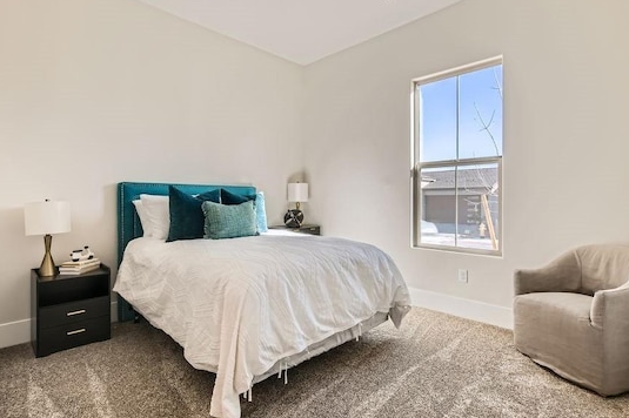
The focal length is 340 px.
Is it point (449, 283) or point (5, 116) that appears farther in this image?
point (449, 283)

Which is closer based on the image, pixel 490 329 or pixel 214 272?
pixel 214 272

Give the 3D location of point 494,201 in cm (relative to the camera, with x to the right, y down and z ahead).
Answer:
(165, -7, 314)

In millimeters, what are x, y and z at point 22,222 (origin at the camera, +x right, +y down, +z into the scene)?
(-2268, 102, 2653)

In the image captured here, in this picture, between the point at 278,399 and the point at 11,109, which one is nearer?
the point at 278,399

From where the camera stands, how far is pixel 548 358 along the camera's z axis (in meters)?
2.23

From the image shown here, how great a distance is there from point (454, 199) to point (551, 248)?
94cm

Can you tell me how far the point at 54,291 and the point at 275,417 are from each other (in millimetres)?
1926

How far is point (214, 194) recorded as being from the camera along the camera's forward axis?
326cm

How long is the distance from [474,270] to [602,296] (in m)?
1.27

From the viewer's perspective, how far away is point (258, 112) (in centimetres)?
429

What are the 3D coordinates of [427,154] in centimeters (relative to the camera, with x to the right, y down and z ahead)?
(121, -59, 364)

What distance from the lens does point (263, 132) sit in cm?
436

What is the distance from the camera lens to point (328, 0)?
3187mm

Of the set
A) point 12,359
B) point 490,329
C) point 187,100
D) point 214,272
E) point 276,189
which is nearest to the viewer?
point 214,272

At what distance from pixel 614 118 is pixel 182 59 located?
12.5ft

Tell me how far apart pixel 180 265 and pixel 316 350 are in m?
1.01

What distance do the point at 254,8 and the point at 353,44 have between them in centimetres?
129

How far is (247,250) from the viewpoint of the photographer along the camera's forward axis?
228 cm

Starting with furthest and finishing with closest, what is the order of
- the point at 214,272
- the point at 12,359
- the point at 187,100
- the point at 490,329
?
the point at 187,100, the point at 490,329, the point at 12,359, the point at 214,272

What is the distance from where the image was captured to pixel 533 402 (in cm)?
191

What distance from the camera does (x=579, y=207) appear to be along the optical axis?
8.55 ft

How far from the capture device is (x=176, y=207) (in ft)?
9.47
